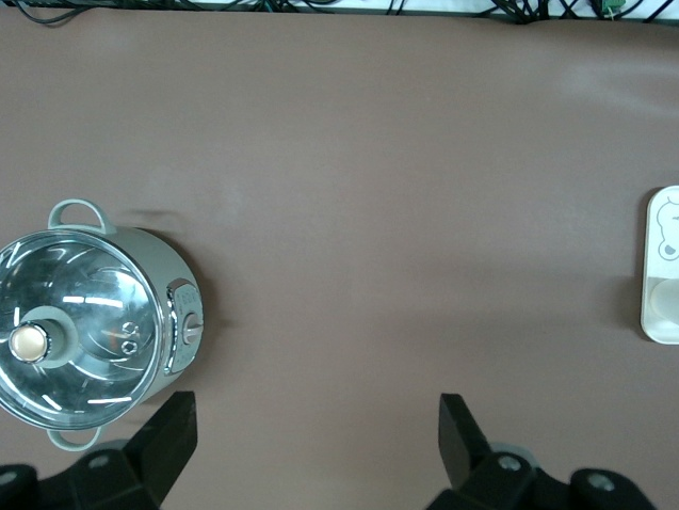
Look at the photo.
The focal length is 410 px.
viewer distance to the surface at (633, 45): 567 mm.
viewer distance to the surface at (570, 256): 583 mm.
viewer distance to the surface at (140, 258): 495 mm.
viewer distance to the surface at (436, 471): 605 mm.
